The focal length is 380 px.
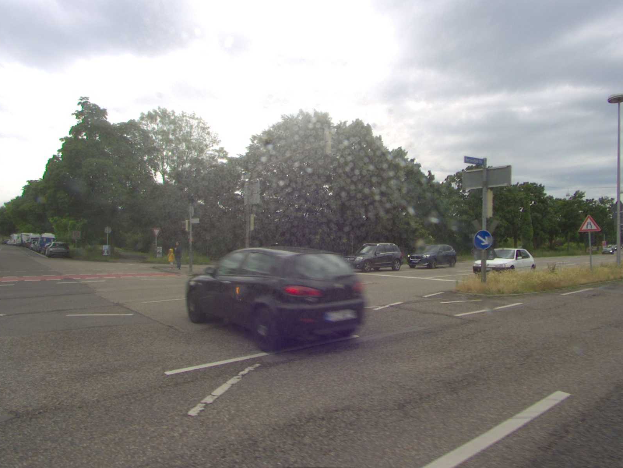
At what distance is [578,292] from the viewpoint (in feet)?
41.9

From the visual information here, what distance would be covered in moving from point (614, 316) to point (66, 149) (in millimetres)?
41705

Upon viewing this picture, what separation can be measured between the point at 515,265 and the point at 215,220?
31.0 metres

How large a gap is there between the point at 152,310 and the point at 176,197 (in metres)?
28.5

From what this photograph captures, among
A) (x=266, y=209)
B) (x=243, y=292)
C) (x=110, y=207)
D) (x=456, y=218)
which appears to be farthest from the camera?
(x=456, y=218)

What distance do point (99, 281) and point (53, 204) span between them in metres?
26.1

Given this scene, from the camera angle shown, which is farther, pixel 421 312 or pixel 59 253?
pixel 59 253

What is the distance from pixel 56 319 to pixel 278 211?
2970cm

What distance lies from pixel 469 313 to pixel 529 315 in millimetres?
1304

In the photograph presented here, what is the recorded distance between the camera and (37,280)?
589 inches

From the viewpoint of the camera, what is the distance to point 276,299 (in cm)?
512

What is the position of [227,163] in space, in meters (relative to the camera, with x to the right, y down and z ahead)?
(-9.26, -7.53, 42.70)

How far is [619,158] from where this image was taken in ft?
74.3

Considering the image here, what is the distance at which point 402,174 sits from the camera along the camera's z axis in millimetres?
41600

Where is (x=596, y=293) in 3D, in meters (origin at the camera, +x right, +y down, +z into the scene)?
(9.39, 1.89, 12.53)

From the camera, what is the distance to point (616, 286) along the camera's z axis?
14803 millimetres

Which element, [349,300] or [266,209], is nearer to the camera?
[349,300]

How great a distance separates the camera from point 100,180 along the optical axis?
34.4m

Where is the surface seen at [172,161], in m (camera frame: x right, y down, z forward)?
(-15.08, -7.53, 41.64)

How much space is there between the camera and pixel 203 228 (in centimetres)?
3645

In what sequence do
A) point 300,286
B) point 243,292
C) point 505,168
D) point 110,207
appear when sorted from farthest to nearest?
1. point 110,207
2. point 505,168
3. point 243,292
4. point 300,286

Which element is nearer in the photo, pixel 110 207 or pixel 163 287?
pixel 163 287

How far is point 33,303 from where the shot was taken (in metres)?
9.60
